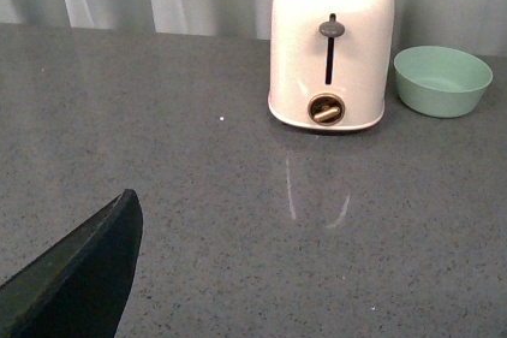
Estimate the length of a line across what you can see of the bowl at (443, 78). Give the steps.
Real size ≈ 11.3 cm
Edge pixels: (395, 81), (491, 81)
Apparent size = 491 - 395 = 96 px
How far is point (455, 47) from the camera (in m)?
0.745
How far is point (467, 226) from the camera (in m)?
0.431
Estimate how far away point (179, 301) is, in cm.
36.1
